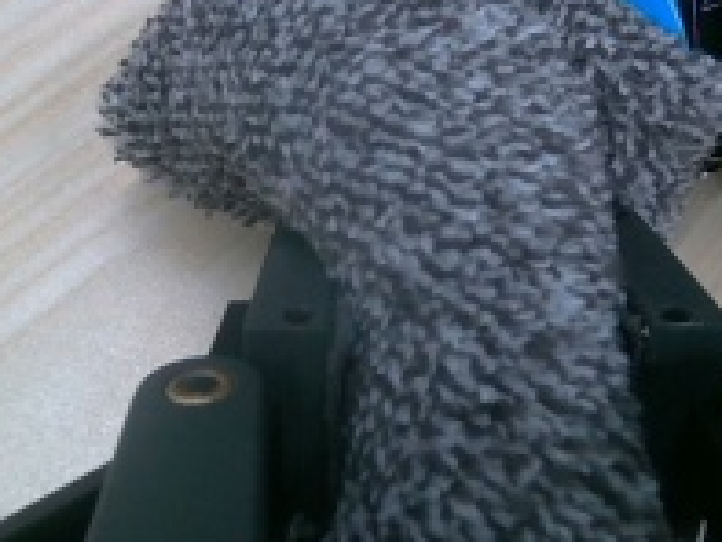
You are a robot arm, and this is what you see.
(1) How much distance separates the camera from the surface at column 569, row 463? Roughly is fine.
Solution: 2 inches.
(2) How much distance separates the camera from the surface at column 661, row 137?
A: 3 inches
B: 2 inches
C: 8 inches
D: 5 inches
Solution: A
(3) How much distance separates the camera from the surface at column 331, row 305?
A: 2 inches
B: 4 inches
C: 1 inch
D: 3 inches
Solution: D
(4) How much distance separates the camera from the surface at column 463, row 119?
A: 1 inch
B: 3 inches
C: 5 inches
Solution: B
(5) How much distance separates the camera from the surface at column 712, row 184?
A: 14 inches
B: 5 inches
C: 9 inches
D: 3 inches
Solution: B
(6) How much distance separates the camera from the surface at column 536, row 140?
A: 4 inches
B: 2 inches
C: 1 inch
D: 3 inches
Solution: D
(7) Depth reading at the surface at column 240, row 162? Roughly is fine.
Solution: 3 inches.
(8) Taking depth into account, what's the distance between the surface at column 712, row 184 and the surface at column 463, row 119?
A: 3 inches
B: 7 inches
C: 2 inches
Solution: A
